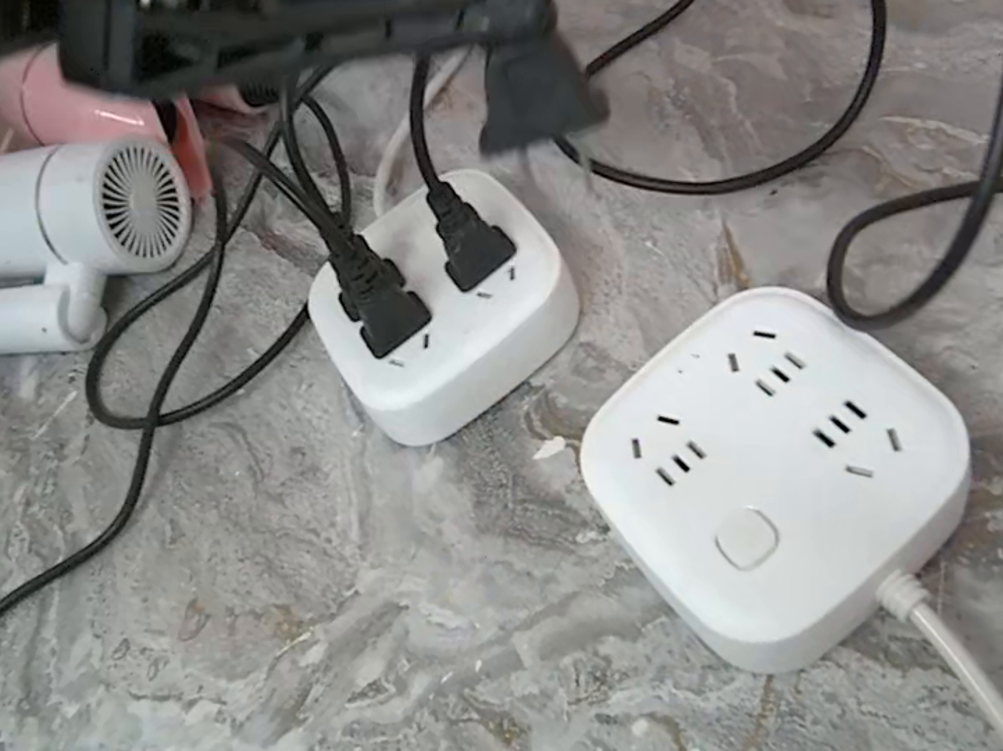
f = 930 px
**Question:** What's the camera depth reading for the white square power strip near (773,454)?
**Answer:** roughly 287 millimeters

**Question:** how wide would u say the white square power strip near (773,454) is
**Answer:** roughly 100 millimeters

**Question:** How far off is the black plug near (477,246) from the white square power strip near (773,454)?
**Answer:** roughly 140 millimeters

